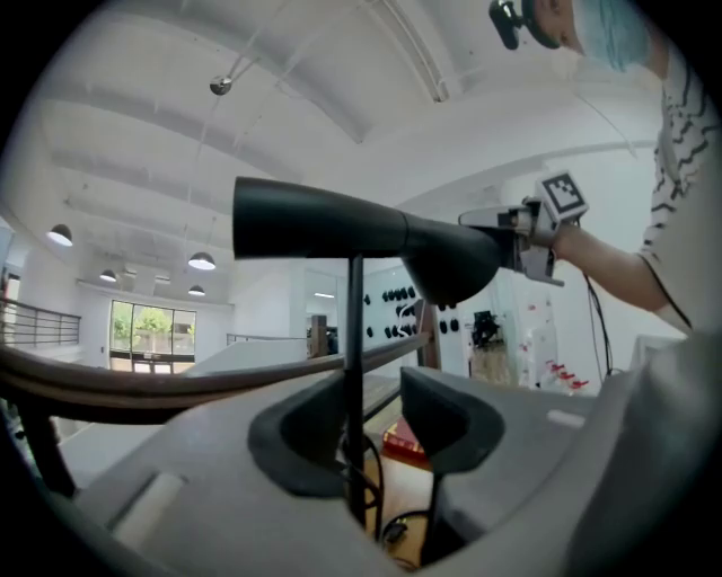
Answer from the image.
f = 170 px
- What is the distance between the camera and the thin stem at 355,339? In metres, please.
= 0.102
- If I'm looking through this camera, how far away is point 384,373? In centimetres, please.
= 353.9
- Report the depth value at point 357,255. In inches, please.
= 4.6
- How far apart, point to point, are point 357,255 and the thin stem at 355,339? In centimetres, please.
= 5.6
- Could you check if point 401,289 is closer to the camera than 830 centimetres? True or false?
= true
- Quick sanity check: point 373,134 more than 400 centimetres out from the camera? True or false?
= false
